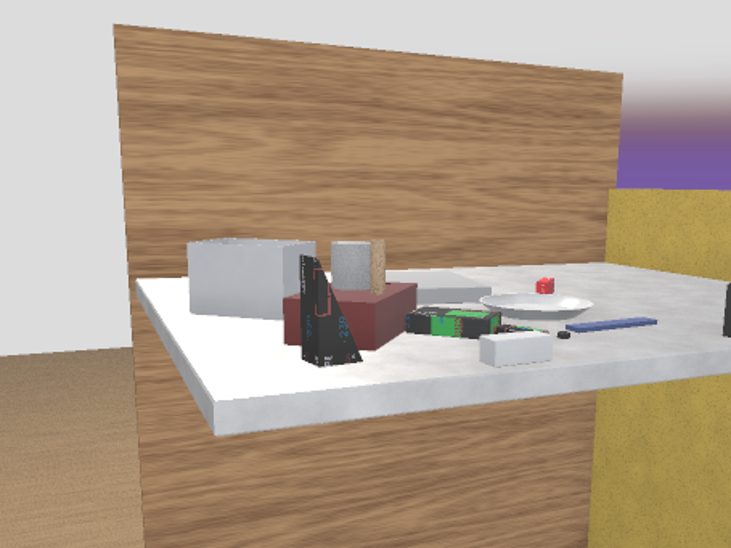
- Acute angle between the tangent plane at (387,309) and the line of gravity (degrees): 1
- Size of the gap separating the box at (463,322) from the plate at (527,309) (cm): 7
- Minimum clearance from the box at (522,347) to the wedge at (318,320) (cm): 11
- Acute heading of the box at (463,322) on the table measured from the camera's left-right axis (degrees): 25
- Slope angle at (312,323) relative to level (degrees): 90
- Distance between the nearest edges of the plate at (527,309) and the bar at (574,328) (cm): 3
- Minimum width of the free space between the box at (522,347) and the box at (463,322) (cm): 8
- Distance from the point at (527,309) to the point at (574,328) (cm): 14
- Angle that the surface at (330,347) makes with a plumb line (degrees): 0
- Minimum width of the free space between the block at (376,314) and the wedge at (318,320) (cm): 2
